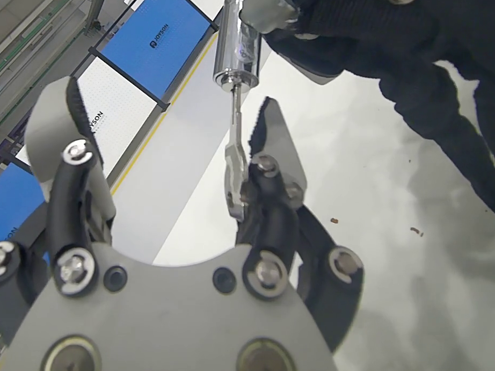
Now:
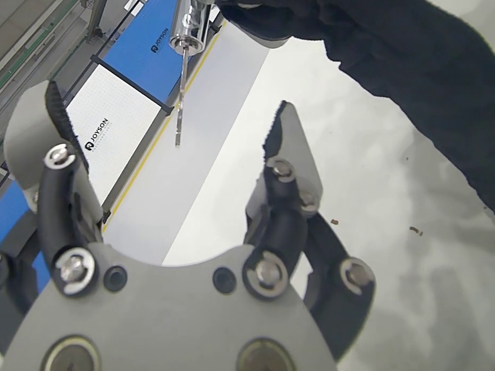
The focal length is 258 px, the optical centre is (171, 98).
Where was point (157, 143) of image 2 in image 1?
[151, 139]
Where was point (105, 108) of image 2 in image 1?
[101, 101]
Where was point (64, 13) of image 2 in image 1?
[63, 3]
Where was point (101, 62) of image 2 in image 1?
[99, 55]
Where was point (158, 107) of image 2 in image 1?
[154, 103]
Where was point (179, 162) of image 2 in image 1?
[173, 159]
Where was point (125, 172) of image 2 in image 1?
[117, 166]
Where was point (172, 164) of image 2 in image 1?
[165, 160]
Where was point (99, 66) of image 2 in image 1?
[96, 59]
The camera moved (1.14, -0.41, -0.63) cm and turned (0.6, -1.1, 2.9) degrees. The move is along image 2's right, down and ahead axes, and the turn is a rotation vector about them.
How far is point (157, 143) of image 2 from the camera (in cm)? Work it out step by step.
Match in image 1: (151, 139)
Lens distortion: small
Corrected for the turn = (151, 139) rotated by (-0.6, 1.1, -2.9) degrees = (158, 143)
Parallax in x = 158 - 157 = 1 px, too small to triangulate
Depth ≈ 292.9 cm
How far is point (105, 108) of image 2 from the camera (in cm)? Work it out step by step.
Match in image 1: (101, 101)
Lens distortion: small
Corrected for the turn = (101, 101) rotated by (-0.6, 1.1, -2.9) degrees = (107, 107)
Parallax in x = 107 - 105 = 2 px, too small to triangulate
Depth ≈ 298.7 cm
